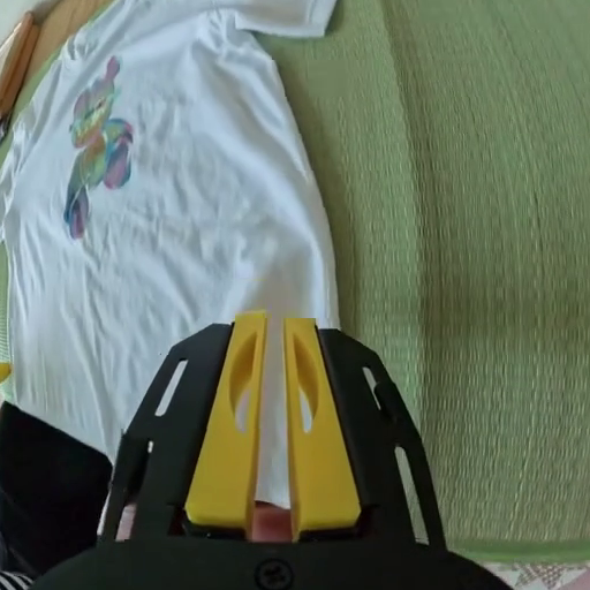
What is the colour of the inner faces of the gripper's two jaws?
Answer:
The inner parts of the gripper's jaws are yellow.
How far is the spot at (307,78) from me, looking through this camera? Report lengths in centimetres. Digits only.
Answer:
22.2
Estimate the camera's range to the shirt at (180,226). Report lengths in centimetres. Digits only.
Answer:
26.2
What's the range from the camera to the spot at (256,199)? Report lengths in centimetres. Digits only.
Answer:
23.1
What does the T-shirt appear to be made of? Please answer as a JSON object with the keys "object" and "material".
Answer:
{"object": "T-shirt", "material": "fabric"}
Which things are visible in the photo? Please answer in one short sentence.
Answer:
The photo shows a T-shirt with a printed design, a woven mat, a gripper with two jaws, and some dark fabric at the lower left.
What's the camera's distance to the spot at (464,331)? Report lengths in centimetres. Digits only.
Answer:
17.3
